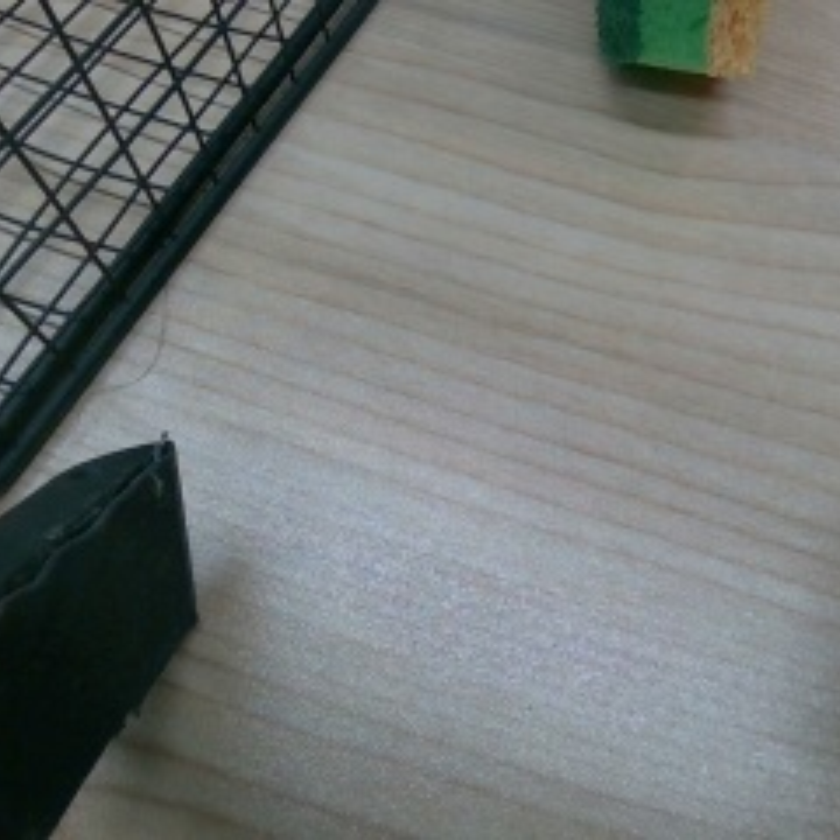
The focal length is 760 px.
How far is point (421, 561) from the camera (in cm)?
9.8
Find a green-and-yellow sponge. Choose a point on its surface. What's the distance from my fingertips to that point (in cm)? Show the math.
Where the fingertips would meet: pixel (548, 463), depth ≈ 11.2 cm
Green-and-yellow sponge: pixel (694, 36), depth ≈ 11.9 cm
Forward = object depth - fingertip depth = 11.9 - 11.2 = 0.7 cm
Right of the fingertips ≈ 2.4 cm
Down from the fingertips ≈ -6.7 cm
Distance = sqrt(forward^2 + right^2 + down^2) = sqrt(0.7^2 + 2.4^2 + (-6.7)^2) = 7.2 cm
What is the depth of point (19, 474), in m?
0.104
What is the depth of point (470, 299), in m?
0.116
